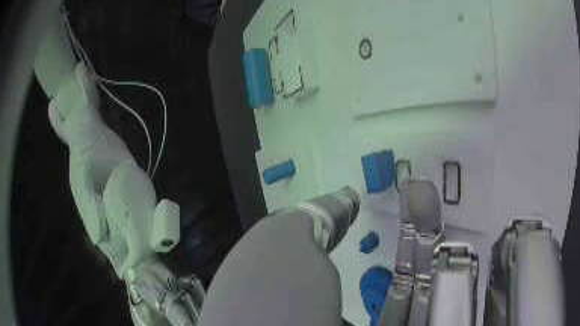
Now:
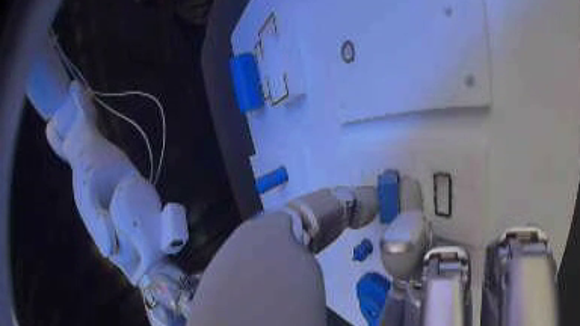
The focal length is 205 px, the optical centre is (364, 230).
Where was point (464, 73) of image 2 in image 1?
[473, 71]
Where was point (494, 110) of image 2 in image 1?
[500, 105]
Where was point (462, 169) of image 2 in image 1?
[470, 160]
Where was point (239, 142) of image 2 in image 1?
[244, 137]
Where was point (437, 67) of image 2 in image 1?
[449, 65]
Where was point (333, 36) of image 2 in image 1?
[350, 34]
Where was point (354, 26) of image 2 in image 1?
[372, 26]
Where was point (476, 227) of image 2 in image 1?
[483, 215]
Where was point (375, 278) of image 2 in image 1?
[380, 271]
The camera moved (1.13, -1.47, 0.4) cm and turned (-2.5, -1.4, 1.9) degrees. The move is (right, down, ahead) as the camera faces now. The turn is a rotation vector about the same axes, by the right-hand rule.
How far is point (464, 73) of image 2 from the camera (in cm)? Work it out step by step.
In image 1: (473, 71)
Lens distortion: too large to triangulate
Depth: about 8.5 cm
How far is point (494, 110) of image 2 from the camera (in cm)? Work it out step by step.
In image 1: (500, 105)
Lens distortion: too large to triangulate
Depth: about 8.7 cm
